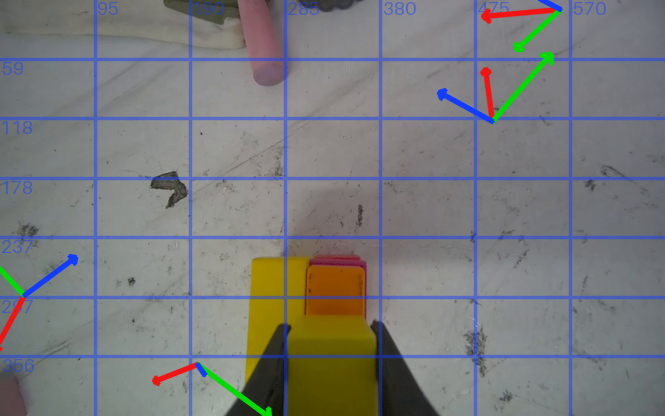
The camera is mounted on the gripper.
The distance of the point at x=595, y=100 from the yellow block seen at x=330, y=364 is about twenty-six centimetres.
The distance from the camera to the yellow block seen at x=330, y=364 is eight centimetres.
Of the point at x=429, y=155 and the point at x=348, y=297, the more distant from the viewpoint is the point at x=429, y=155.
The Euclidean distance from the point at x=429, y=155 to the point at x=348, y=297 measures twelve centimetres.
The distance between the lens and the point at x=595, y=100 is eighteen centimetres.
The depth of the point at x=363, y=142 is nineteen centimetres.
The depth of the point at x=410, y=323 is seventeen centimetres.
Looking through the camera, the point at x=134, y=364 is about seventeen centimetres away.
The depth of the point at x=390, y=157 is eighteen centimetres.
